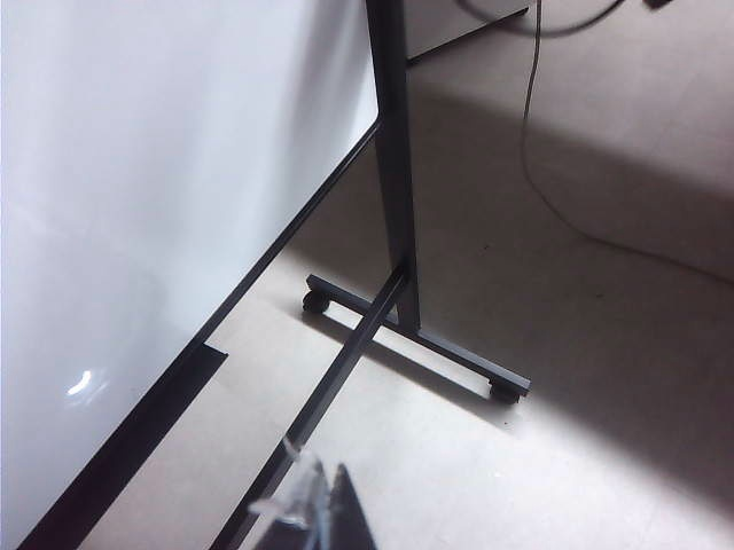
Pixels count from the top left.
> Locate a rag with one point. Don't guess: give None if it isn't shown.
None
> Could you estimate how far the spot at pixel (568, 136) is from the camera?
1.466 m
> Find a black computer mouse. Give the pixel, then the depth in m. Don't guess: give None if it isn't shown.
None
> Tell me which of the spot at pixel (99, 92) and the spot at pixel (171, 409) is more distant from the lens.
the spot at pixel (171, 409)
